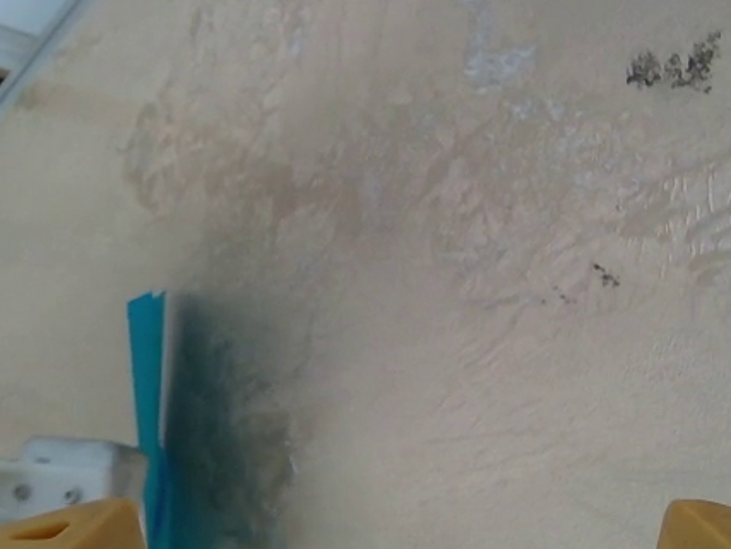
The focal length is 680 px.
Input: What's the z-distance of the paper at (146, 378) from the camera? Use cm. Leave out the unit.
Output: 39.1
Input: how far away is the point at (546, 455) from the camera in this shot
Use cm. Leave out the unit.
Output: 24.7
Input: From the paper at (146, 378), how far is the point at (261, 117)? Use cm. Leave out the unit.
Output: 16.2
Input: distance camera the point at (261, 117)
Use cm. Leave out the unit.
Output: 37.0
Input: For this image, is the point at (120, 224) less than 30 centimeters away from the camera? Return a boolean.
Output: False
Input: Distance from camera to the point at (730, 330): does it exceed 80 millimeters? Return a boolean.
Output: True
